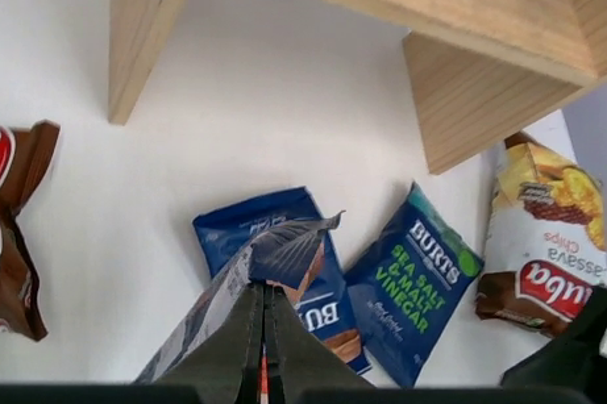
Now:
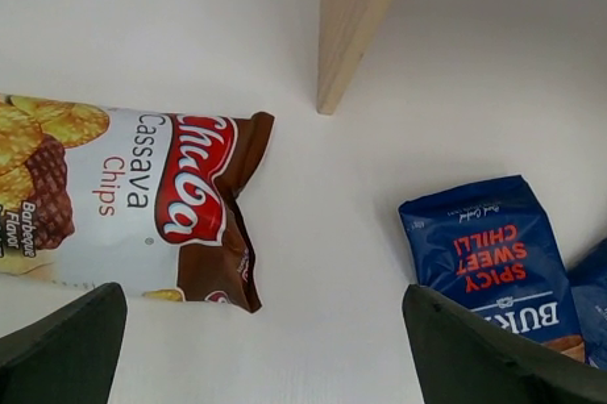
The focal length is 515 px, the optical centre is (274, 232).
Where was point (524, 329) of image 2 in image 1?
[310, 328]
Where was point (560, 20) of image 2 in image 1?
[335, 46]
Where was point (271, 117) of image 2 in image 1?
[56, 128]
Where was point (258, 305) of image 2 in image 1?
[44, 333]
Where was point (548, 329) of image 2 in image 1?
[330, 327]
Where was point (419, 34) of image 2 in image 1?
[211, 49]
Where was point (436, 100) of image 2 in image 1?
[228, 114]
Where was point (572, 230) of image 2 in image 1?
[348, 236]
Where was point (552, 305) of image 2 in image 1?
[332, 305]
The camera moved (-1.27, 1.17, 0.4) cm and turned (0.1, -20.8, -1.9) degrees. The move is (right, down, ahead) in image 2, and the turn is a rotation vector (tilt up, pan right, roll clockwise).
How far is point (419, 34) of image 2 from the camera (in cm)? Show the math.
Same point in image 1: (211, 49)
Lens distortion: small
Without the rotation = (211, 49) rotated by (-0.1, 20.8, 1.9) degrees = (407, 47)
Shift in y = 47 - 34 = 13 px
Pixels from centre = 47 - 232 = -185 px
Depth = (focal length * move down - pixels from centre * move ahead) / shift = (515 * 1.17 - (-185) * 0.4) / 13 = (602.55 - (-74)) / 13 = 676.55 / 13 = 52.0 cm
